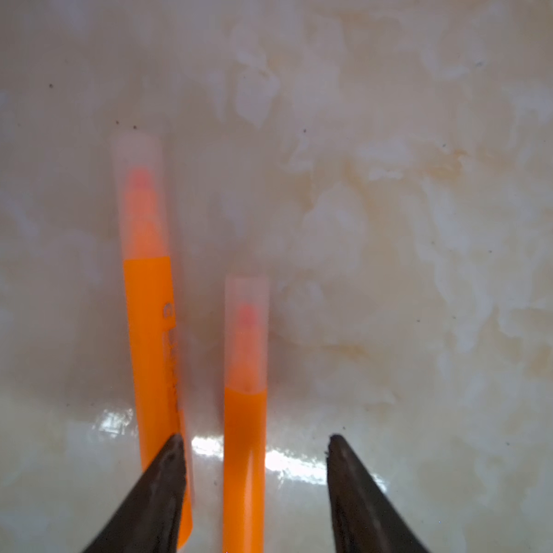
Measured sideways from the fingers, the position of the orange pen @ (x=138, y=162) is 1.6 in to the left.
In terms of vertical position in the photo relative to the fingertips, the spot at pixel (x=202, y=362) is further up.
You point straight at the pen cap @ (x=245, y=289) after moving 0.2 in to the left and 1.3 in up.
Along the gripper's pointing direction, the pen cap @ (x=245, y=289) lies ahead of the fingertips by 1.4 in.
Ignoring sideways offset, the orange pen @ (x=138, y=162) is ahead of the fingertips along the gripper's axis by 1.9 in.
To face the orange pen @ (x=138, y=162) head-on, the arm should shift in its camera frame up.
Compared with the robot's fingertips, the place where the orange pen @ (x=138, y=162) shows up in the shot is higher.
